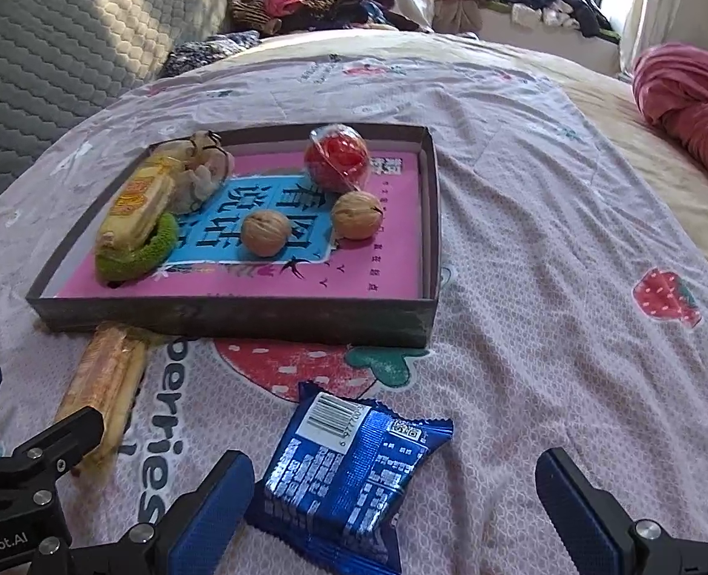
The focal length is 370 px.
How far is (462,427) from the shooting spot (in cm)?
15.2

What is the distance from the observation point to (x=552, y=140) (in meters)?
0.39

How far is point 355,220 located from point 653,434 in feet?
0.70

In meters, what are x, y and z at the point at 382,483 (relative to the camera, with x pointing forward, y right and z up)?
(0.117, 0.009, -0.068)

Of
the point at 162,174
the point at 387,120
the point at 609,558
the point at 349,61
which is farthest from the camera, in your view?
the point at 349,61

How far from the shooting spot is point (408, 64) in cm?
65.0

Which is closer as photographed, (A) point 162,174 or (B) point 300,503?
(B) point 300,503

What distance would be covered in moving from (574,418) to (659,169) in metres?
0.48

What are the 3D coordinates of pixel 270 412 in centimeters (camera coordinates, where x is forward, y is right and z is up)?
(16.7, -4.1, -5.8)

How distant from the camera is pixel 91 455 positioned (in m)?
0.14

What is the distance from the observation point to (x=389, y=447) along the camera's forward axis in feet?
0.42

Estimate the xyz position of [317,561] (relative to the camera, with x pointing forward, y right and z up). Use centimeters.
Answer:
(10.9, -1.7, -9.8)

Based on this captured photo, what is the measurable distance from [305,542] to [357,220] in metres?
0.18

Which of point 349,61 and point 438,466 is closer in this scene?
point 438,466

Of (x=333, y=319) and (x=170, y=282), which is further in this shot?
(x=170, y=282)

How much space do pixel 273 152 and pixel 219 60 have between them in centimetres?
95.1

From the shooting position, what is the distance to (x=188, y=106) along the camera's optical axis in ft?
1.70

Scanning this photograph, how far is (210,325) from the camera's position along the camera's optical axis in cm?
19.9

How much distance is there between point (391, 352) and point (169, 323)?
0.13 metres

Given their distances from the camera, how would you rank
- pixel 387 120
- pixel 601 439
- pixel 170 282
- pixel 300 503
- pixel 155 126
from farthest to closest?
pixel 155 126, pixel 387 120, pixel 170 282, pixel 601 439, pixel 300 503

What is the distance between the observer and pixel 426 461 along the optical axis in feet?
0.46

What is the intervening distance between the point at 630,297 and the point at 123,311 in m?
0.33

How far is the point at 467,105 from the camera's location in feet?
1.41
